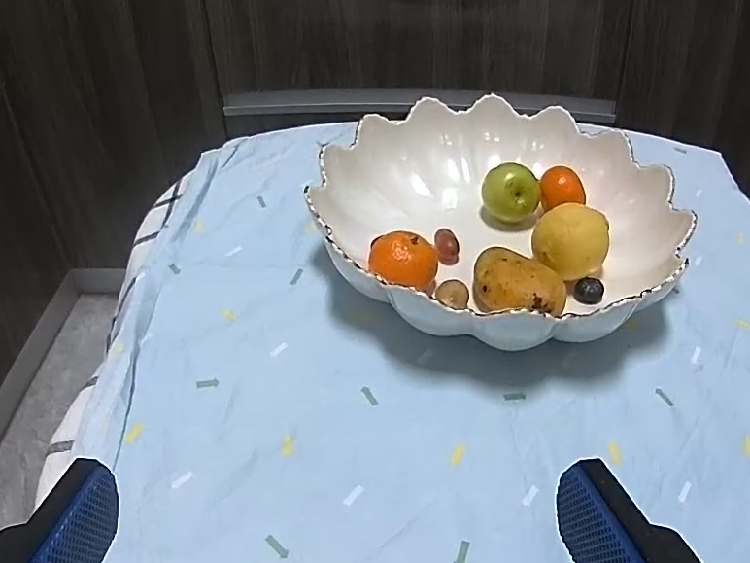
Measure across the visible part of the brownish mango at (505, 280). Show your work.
True size ≈ 6.1 cm
Opposite edges: (473, 278), (565, 284)
Size in the image = √((565 − 473)² + (284 − 278)²) = 92 px
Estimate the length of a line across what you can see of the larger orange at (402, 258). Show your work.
True size ≈ 4.8 cm
Opposite edges: (368, 252), (438, 265)
Size in the image = √((438 − 368)² + (265 − 252)²) = 71 px
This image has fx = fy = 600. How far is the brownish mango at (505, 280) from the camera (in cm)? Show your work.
Distance from the camera = focal length × true size / size in the image = 600 × 6.1 / 92 = 39.8 cm
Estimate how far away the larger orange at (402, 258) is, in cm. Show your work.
Distance from the camera = focal length × true size / size in the image = 600 × 4.8 / 71 = 40.6 cm
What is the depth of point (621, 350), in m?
0.38
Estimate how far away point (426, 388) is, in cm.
36.6
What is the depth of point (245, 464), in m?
0.33
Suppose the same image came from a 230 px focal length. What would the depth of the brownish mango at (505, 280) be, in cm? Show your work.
Distance from the camera = focal length × true size / size in the image = 230 × 6.1 / 92 = 15.2 cm
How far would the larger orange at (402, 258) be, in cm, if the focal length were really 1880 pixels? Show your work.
Distance from the camera = focal length × true size / size in the image = 1880 × 4.8 / 71 = 127.1 cm
